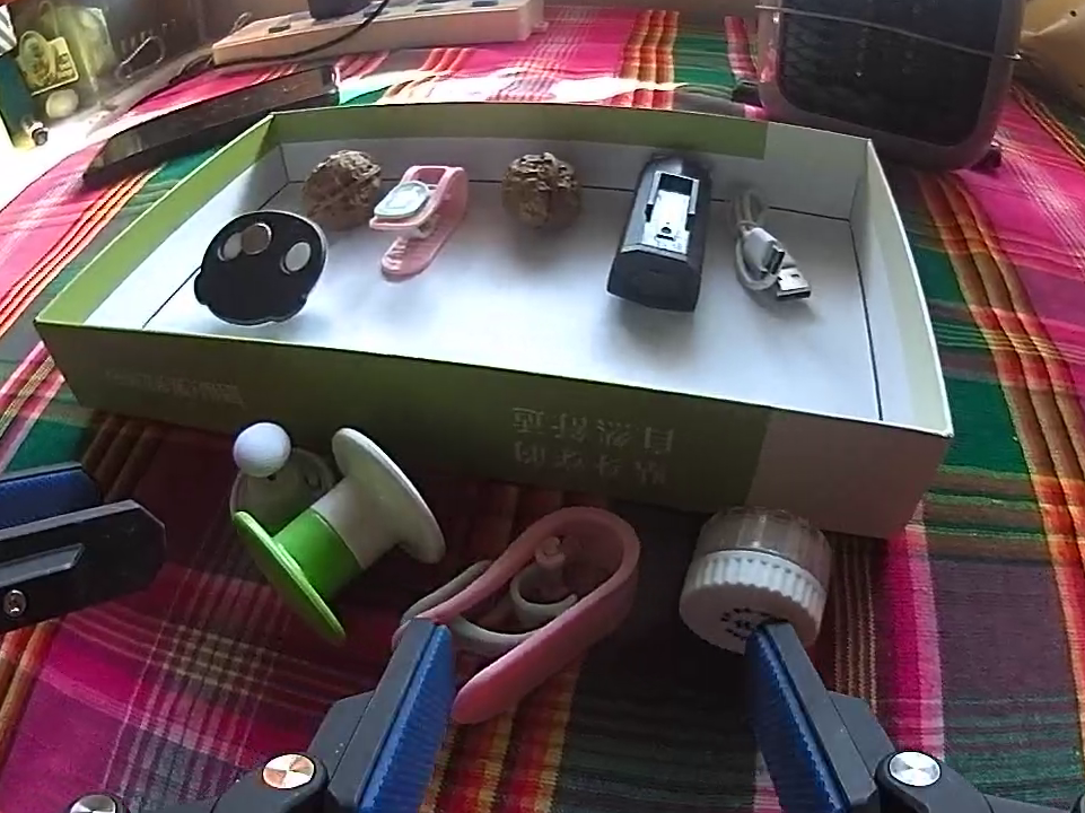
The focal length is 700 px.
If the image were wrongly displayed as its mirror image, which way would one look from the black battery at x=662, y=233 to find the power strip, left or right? right
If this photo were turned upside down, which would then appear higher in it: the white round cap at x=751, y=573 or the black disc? the white round cap
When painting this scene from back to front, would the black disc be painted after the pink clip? no
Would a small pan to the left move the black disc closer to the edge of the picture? no
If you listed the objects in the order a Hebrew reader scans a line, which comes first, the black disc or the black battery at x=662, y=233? the black battery
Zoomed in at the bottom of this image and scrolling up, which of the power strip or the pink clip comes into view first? the pink clip
